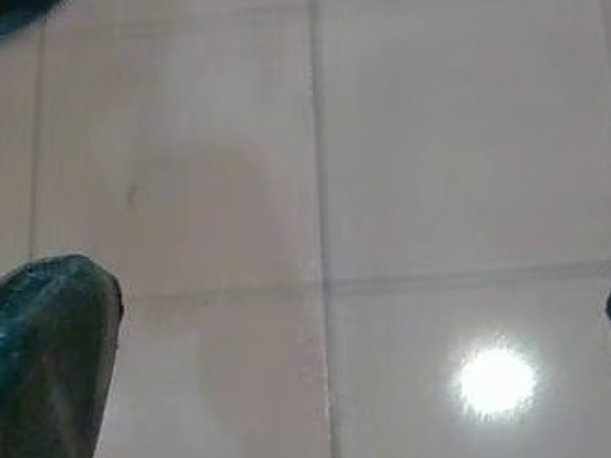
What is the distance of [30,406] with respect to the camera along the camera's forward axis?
2.88 inches

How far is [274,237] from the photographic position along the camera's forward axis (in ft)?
2.375

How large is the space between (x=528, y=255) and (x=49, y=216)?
0.476 m

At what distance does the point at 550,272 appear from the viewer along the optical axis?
2.188 ft

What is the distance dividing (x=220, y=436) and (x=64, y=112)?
0.382m

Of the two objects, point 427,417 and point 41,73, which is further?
point 41,73

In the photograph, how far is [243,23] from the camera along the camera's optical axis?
803mm

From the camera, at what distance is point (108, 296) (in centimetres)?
10.0

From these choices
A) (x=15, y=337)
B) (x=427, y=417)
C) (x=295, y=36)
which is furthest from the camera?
(x=295, y=36)

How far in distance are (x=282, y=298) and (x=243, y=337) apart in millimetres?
51

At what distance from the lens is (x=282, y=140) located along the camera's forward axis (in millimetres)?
754

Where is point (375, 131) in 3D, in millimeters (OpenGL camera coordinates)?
(69, 95, -737)

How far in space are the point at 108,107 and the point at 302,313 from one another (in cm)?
30.9

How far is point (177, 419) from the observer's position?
690mm

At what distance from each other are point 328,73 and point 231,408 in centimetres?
34.2

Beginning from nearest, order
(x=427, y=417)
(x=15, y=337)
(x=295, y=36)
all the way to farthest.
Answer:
(x=15, y=337) < (x=427, y=417) < (x=295, y=36)

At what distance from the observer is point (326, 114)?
2.469ft

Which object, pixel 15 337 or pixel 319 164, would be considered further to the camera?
pixel 319 164

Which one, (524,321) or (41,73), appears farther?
(41,73)

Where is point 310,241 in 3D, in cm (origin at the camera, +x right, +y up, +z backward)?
(0.5, -1.2, -71.6)

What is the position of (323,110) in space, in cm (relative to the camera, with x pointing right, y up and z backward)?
(1.9, 11.7, -75.5)

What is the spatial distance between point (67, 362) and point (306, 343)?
61.2cm

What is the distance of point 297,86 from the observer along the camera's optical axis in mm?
769
